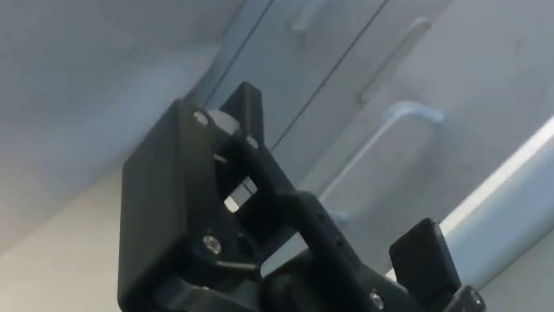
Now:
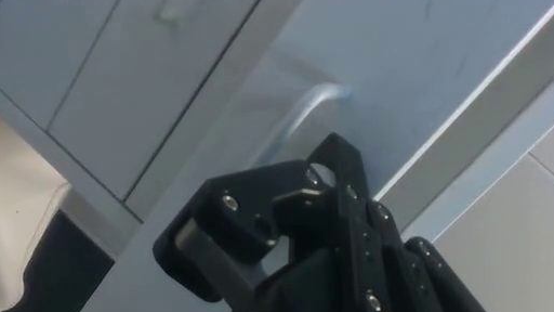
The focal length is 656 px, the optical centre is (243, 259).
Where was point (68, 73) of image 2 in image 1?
[274, 139]
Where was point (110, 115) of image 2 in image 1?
[305, 177]
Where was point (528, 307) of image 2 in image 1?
out of view
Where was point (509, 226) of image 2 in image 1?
out of view
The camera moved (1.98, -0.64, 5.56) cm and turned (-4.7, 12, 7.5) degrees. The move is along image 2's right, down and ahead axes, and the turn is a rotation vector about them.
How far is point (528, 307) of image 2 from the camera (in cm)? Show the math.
Same point in image 1: out of view, so can't triangulate
Depth ≈ 118.8 cm
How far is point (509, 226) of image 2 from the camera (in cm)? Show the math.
Same point in image 1: out of view, so can't triangulate
Depth ≈ 115.1 cm
